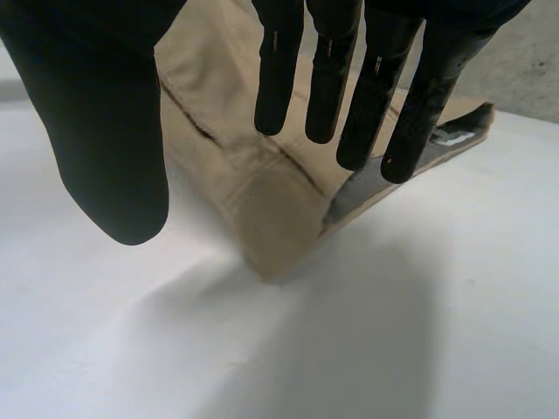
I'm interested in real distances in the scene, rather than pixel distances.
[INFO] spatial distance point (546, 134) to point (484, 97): 0.13 meters
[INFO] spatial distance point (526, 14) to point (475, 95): 0.12 meters
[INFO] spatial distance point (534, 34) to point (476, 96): 0.11 meters
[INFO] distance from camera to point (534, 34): 0.50 meters
